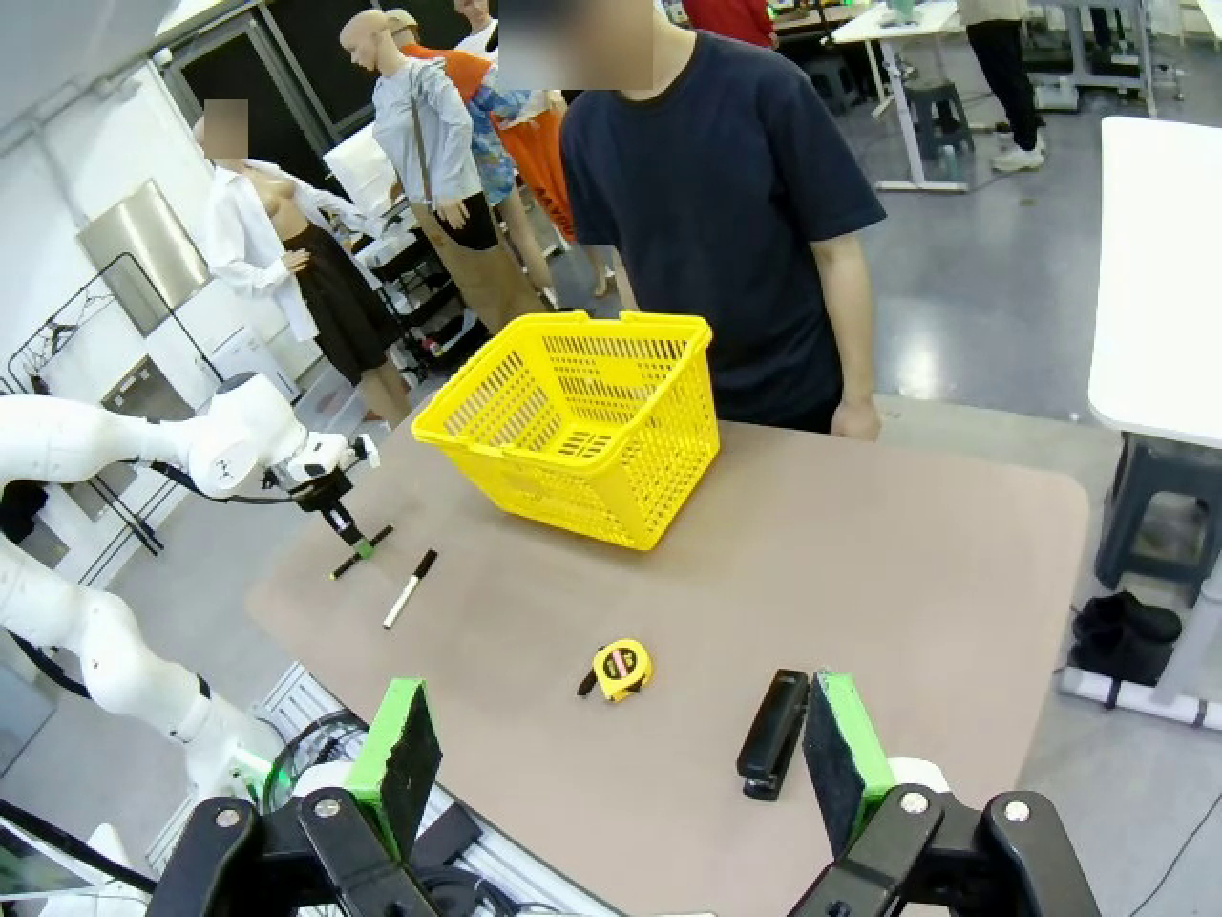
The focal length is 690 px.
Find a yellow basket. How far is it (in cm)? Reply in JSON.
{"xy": [579, 419], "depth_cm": 106.0}
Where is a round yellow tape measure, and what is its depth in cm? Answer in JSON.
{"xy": [621, 669], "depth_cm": 70.4}
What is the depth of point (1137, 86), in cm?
294.9
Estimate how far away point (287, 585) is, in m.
1.100
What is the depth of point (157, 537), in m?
3.600
